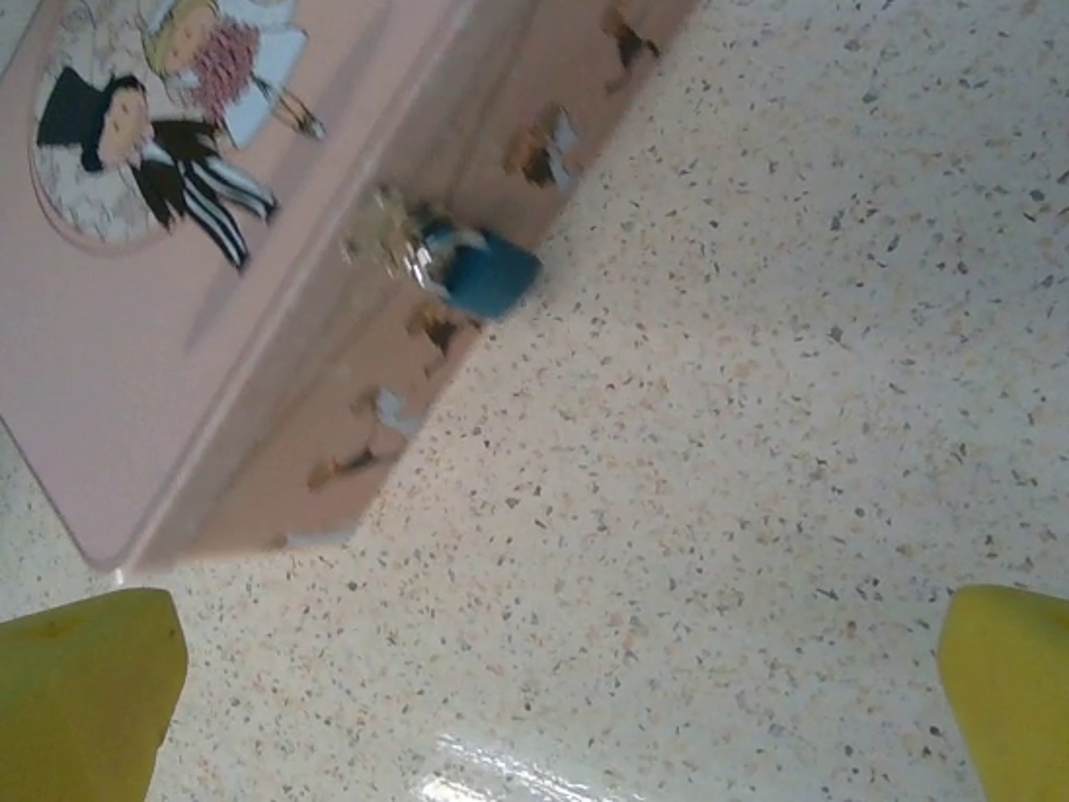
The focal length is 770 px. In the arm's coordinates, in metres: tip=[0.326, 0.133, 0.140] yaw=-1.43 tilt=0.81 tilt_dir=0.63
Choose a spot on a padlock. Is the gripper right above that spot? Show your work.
Padlock: pixel (486, 272)
Going straight down, the gripper lands at: (770, 565)
Gap right in the image ≈ -0.063 m
Gap up in the image ≈ 0.081 m
Image right, in the arm's axes = (cos(yaw), sin(yaw)) = (cos(-1.43), sin(-1.43)) = (0.140, -0.990)
Image up, in the arm's axes = (-sin(yaw), cos(yaw)) = (0.990, 0.140)
Move = gap right * image right + gap up * image up = -0.063 * (0.140, -0.990) + 0.081 * (0.990, 0.140) = (0.071, 0.074) m
Target = tip + move = (0.326, 0.133) + (0.071, 0.074) = (0.397, 0.207) m
Distance to move = sqrt(0.071^2 + 0.074^2) = 0.103 m
Lined up (within 0.02 m)? 0.103 >= 0.02, so no
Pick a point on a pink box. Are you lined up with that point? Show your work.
Pink box: pixel (213, 159)
Going straight down, the gripper lands at: (770, 565)
Gap right in the image ≈ -0.119 m
Gap up in the image ≈ 0.108 m
Image right, in the arm's axes = (cos(yaw), sin(yaw)) = (cos(-1.43), sin(-1.43)) = (0.140, -0.990)
Image up, in the arm's axes = (-sin(yaw), cos(yaw)) = (0.990, 0.140)
Move = gap right * image right + gap up * image up = -0.119 * (0.140, -0.990) + 0.108 * (0.990, 0.140) = (0.090, 0.133) m
Target = tip + move = (0.326, 0.133) + (0.090, 0.133) = (0.416, 0.266) m
Distance to move = sqrt(0.090^2 + 0.133^2) = 0.161 m
Lined up (within 0.02 m)? 0.161 >= 0.02, so no
